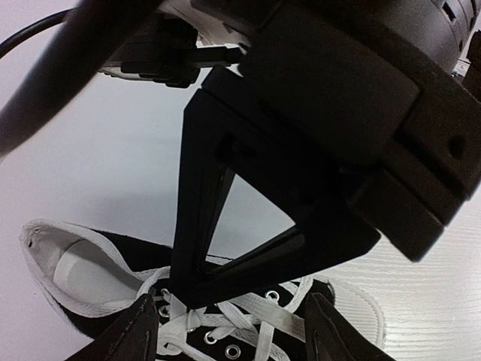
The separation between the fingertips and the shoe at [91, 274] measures 125 millimeters.
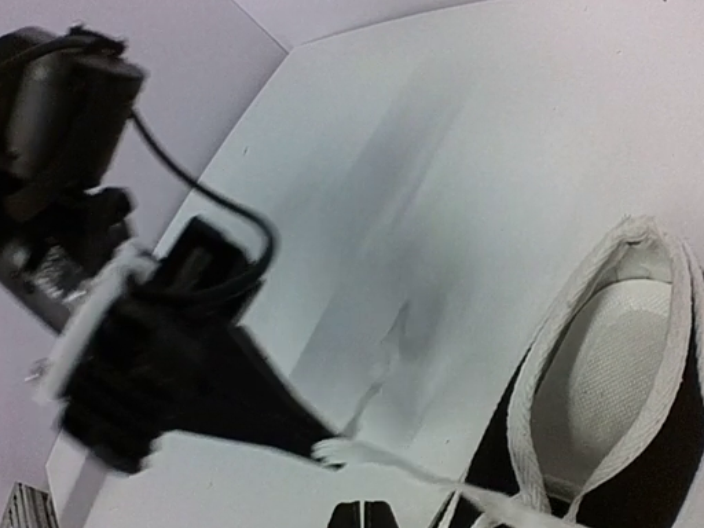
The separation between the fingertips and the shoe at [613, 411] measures 100 millimeters.
